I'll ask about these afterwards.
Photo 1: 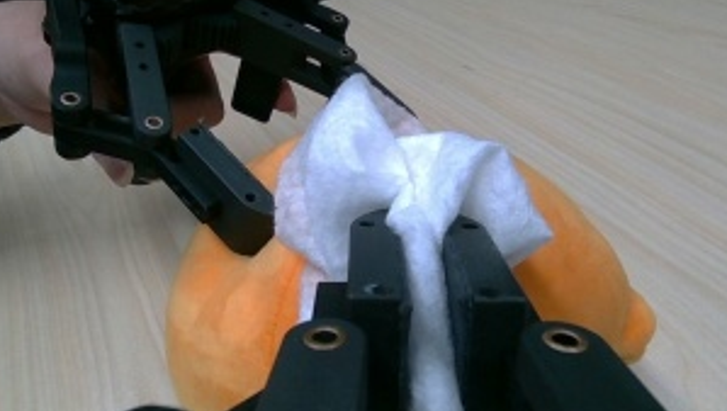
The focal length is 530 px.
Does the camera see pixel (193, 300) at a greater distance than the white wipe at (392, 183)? Yes
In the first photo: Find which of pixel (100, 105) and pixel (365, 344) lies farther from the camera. Pixel (100, 105)
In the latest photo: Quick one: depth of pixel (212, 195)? Approx. 14.9 centimeters
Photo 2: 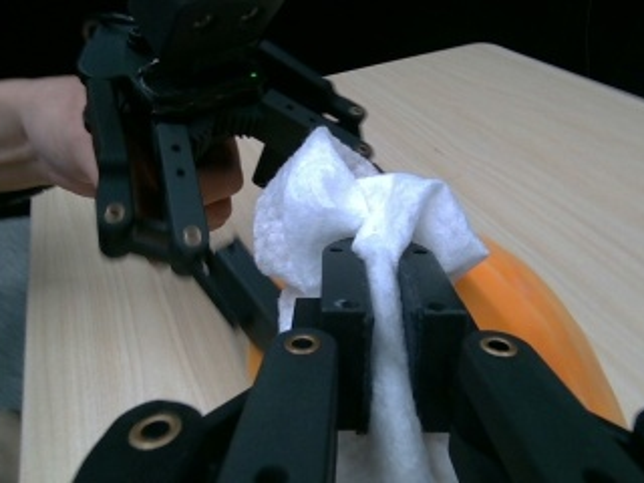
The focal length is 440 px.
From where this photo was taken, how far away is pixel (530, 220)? Approx. 31.9 centimeters
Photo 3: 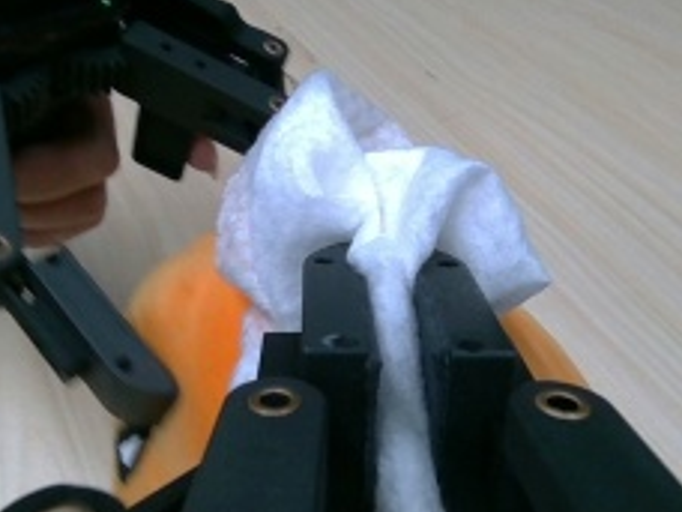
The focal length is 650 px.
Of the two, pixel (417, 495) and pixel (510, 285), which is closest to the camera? Pixel (417, 495)
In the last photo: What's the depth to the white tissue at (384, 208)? Approx. 9.1 centimeters
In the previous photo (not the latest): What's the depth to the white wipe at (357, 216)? Approx. 8.9 centimeters
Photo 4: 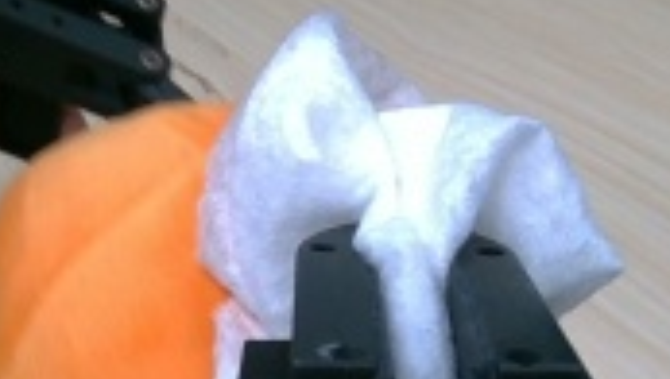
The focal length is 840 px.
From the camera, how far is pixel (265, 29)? Approx. 45.9 centimeters
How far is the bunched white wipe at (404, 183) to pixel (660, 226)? Approx. 23.6 centimeters
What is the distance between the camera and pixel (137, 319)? Approx. 11.1 centimeters
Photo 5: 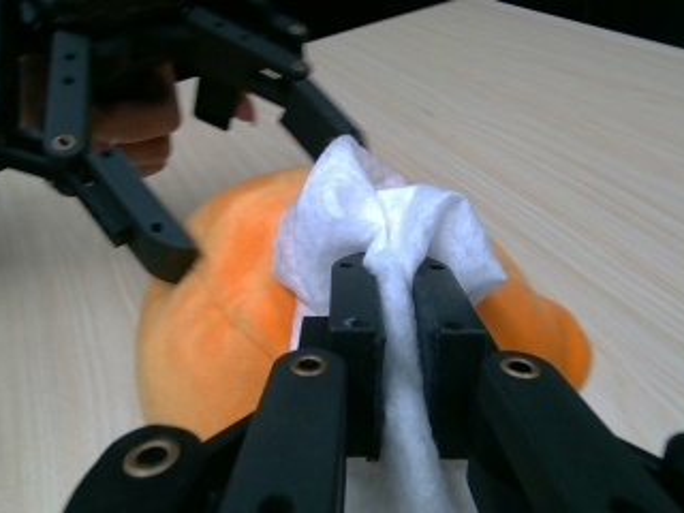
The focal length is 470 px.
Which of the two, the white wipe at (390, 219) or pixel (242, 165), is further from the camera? Pixel (242, 165)
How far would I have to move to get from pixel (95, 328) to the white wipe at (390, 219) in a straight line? Approx. 20.7 centimeters
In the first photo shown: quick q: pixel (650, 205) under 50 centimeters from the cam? Yes
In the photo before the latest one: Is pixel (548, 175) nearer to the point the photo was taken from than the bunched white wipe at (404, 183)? No
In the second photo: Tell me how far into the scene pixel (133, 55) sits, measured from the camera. Approx. 15.7 centimeters
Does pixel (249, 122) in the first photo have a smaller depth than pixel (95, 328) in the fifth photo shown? No
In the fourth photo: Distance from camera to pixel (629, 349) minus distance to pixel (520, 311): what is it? Approx. 17.8 centimeters
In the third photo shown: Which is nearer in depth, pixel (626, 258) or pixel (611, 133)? Pixel (626, 258)
